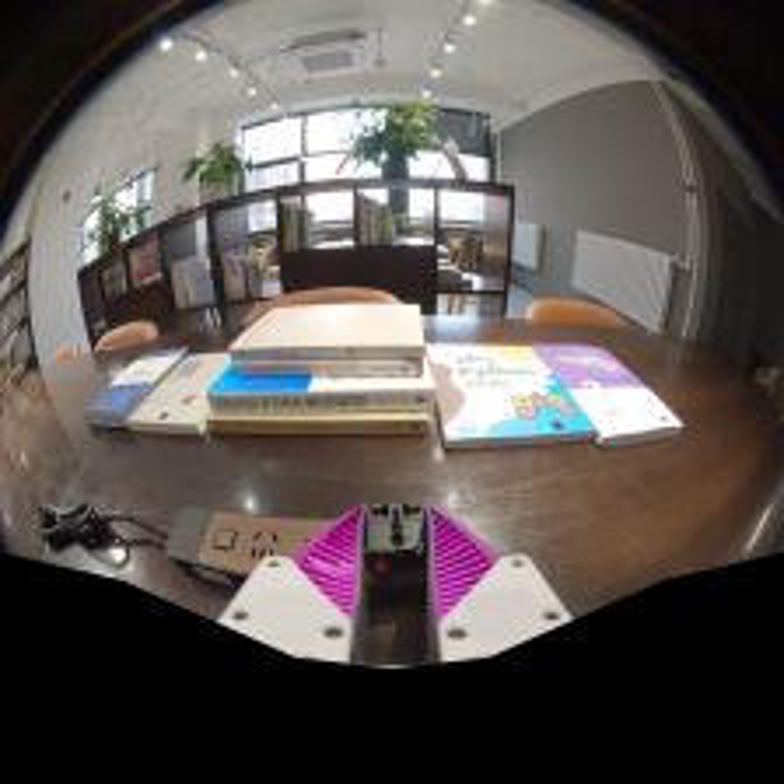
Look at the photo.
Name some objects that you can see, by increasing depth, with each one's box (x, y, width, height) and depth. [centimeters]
- brown power strip: [196, 511, 133, 63]; 18.5 cm
- thick book: [206, 360, 228, 56]; 32.5 cm
- thick book: [206, 410, 224, 24]; 33.2 cm
- thick book: [532, 343, 150, 105]; 34.1 cm
- thick book: [238, 357, 186, 21]; 34.6 cm
- thick book: [126, 354, 105, 80]; 36.5 cm
- thick book: [231, 304, 193, 56]; 37.3 cm
- thick book: [427, 343, 168, 105]; 38.4 cm
- brown chair: [525, 298, 105, 31]; 75.3 cm
- brown chair: [245, 287, 154, 39]; 76.4 cm
- green potted plant: [182, 140, 70, 56]; 121.6 cm
- dark wooden bookshelf: [77, 178, 437, 165]; 139.7 cm
- white radiator: [570, 231, 106, 101]; 200.0 cm
- white radiator: [511, 220, 31, 50]; 413.4 cm

